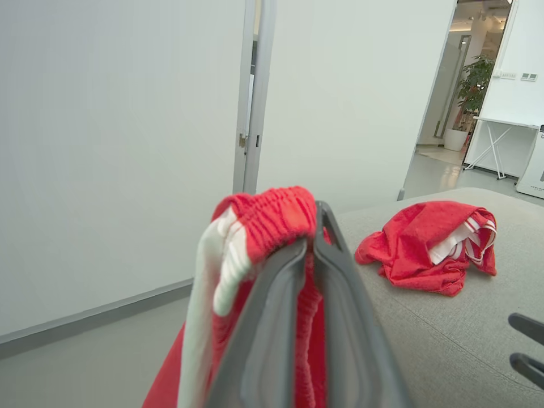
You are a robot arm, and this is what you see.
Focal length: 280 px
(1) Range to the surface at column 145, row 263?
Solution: approximately 0.733 m
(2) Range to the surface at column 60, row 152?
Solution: approximately 0.548 m
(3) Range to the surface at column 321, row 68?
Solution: approximately 0.826 m
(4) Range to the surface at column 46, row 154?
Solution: approximately 0.535 m
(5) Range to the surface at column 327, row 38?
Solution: approximately 0.795 m
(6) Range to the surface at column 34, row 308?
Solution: approximately 0.619 m
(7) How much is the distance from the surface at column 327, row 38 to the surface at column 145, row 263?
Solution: approximately 0.803 m
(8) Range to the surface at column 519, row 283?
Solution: approximately 0.458 m
